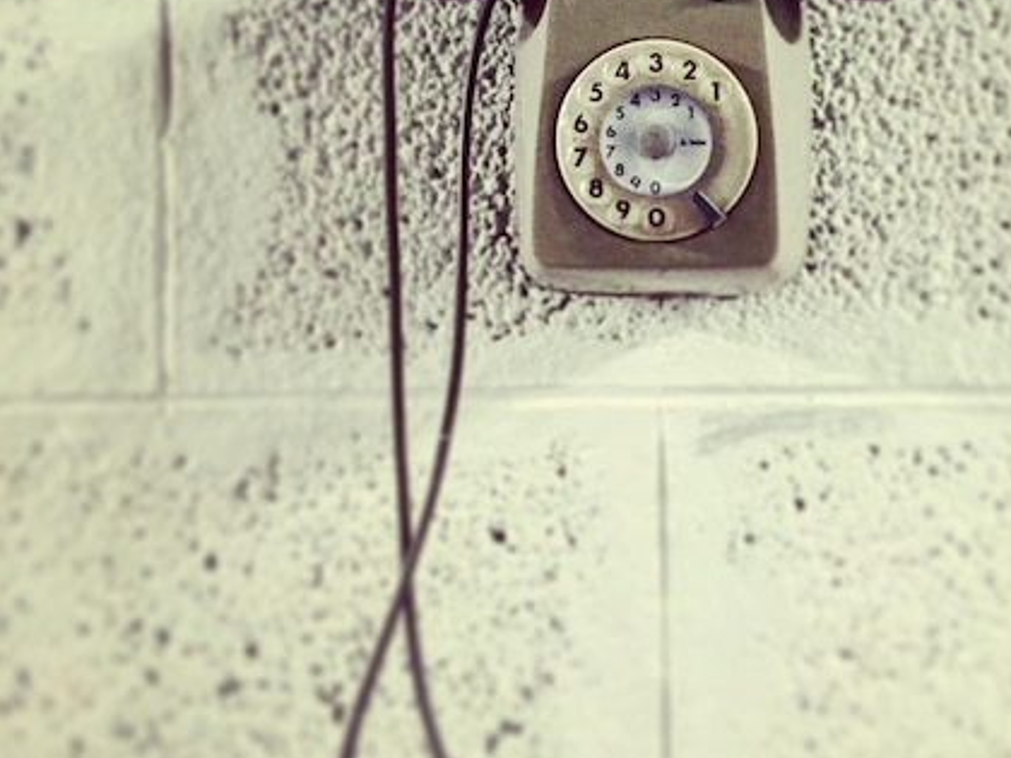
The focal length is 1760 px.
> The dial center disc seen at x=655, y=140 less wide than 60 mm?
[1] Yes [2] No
[1]
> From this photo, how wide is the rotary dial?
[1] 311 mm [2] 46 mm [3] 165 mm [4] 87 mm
[4]
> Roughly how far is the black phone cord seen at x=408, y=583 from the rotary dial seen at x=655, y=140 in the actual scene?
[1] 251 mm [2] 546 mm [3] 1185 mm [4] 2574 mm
[1]
